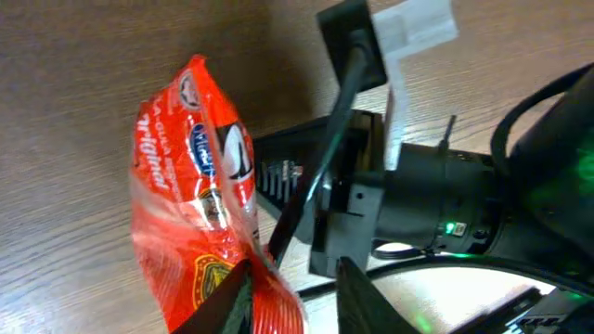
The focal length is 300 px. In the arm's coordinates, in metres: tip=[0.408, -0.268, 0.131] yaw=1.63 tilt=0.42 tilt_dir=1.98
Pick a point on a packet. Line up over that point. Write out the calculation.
Packet: at (192, 189)
Spot straight below the gripper: (294, 274)
Offset right in the picture ≈ -0.027 m
Offset up in the picture ≈ 0.021 m
Picture right, in the arm's axes = (cos(yaw), sin(yaw)) = (cos(1.63), sin(1.63)) = (-0.059, 0.998)
Picture up, in the arm's axes = (-sin(yaw), cos(yaw)) = (-0.998, -0.059)
Move = offset right · picture right + offset up · picture up = -0.027 · (-0.059, 0.998) + 0.021 · (-0.998, -0.059) = (-0.019, -0.028) m
Goal = tip + move = (0.408, -0.268) + (-0.019, -0.028) = (0.389, -0.296) m
Distance to move = √((-0.019)² + (-0.028)²) = 0.034 m
Lined up to begin with (within 0.02 m)? 0.034 ≥ 0.02, so no
